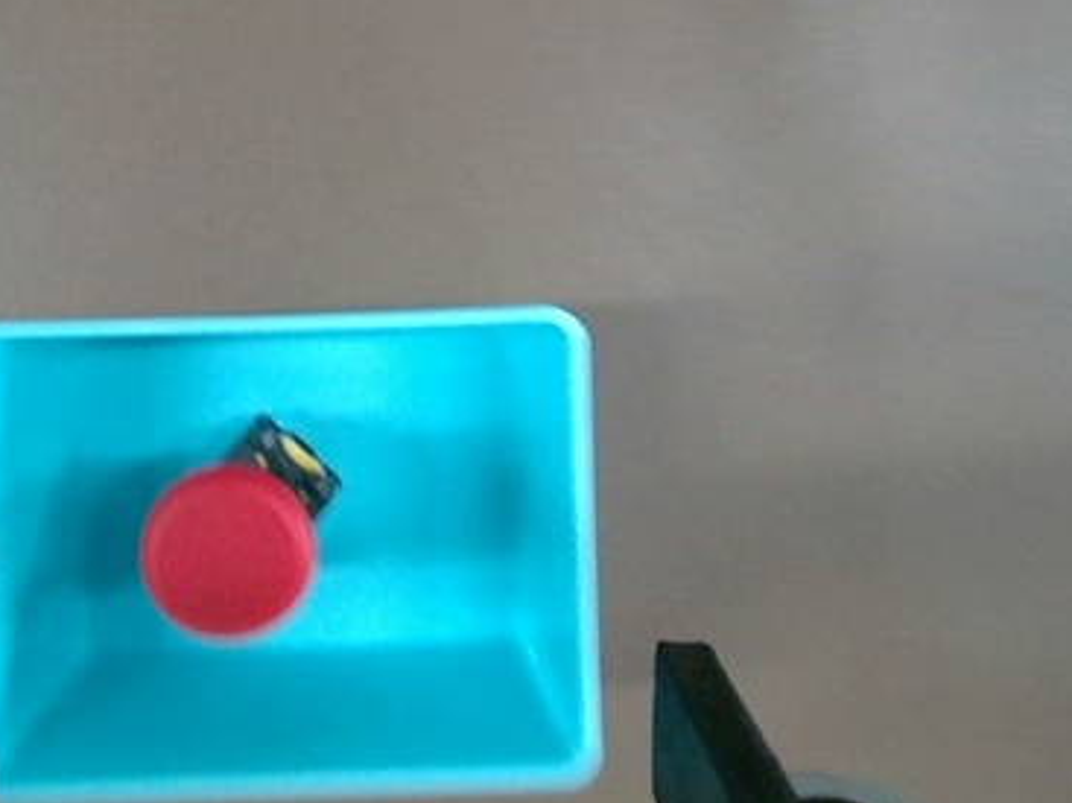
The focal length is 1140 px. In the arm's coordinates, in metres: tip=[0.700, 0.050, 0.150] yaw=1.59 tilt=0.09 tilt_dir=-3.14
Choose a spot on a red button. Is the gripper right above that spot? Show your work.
Red button: pixel (229, 547)
Where the gripper would land: (362, 463)
Error right in the picture ≈ -0.026 m
Error up in the picture ≈ -0.003 m
Picture right, in the arm's axes = (cos(yaw), sin(yaw)) = (cos(1.59), sin(1.59)) = (-0.019, 1.000)
Picture up, in the arm's axes = (-sin(yaw), cos(yaw)) = (-1.000, -0.019)
Move = error right × picture right + error up × picture up = -0.026 × (-0.019, 1.000) + (-0.003) × (-1.000, -0.019) = (0.003, -0.026) m
New position = tip + move = (0.700, 0.050) + (0.003, -0.026) = (0.703, 0.024) m
Distance to move = √(0.003² + (-0.026)²) = 0.026 m
Lined up (within 0.02 m)? 0.026 ≥ 0.02, so no
